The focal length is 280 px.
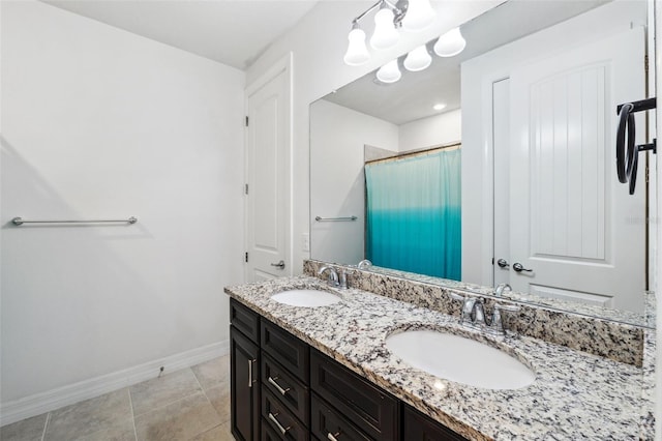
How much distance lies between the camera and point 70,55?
1.82 meters

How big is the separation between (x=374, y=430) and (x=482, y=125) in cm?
103

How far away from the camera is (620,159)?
1.97 ft

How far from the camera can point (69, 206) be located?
5.96 feet

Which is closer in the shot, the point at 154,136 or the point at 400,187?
the point at 400,187

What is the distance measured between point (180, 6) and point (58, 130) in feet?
3.59

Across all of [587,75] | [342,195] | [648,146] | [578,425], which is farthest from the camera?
[342,195]

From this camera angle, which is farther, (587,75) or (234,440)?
(234,440)

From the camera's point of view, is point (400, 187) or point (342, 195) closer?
point (400, 187)

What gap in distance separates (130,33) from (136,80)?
32 centimetres

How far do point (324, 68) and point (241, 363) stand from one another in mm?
1695

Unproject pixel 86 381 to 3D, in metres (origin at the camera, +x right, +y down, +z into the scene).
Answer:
(-1.61, 1.06, 1.85)

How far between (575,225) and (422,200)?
0.54m

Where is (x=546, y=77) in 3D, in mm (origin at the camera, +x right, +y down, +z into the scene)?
(668, -444, 873)

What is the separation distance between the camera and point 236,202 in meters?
2.54

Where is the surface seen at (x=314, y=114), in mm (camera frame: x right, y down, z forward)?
(-102, -673, 1789)

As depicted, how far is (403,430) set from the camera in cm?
63

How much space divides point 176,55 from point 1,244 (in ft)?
5.56

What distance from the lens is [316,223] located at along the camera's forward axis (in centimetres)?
179

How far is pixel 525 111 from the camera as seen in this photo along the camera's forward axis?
921mm

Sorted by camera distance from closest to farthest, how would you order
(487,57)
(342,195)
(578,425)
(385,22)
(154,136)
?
(578,425), (487,57), (385,22), (342,195), (154,136)

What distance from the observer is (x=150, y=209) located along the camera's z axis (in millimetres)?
2111

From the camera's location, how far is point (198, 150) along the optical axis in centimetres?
232
